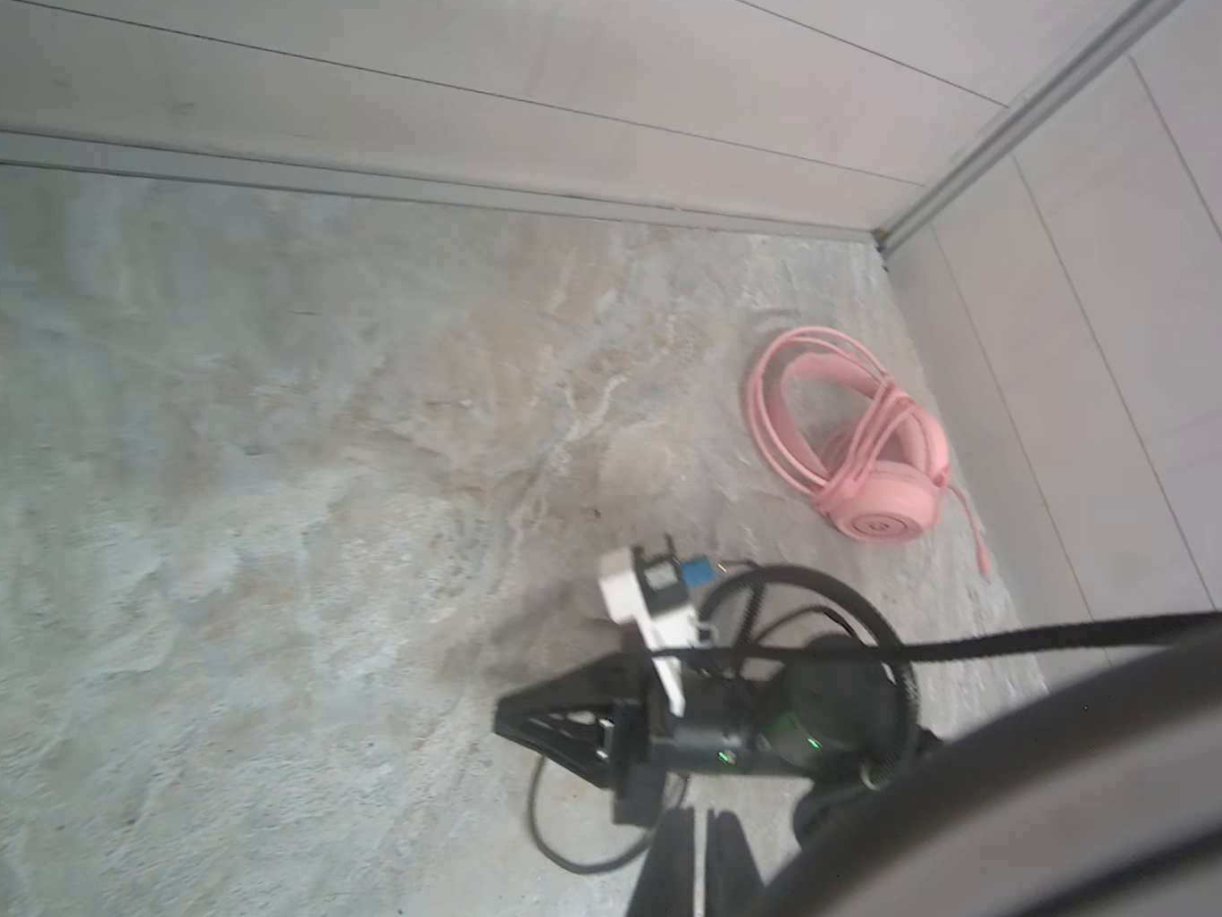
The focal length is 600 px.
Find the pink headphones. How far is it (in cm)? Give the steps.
Pixel: (880, 498)
Endpoints: (822, 513), (927, 410)
Size in pixels = √((927 - 822)² + (513 - 410)²) = 147 px
Actual size ≈ 14.5 cm
Distance from the camera = focal length · actual size / size in pixels = 600 · 14.5 / 147 = 59.2 cm
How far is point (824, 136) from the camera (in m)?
0.656
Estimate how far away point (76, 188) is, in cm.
37.9
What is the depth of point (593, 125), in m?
0.541
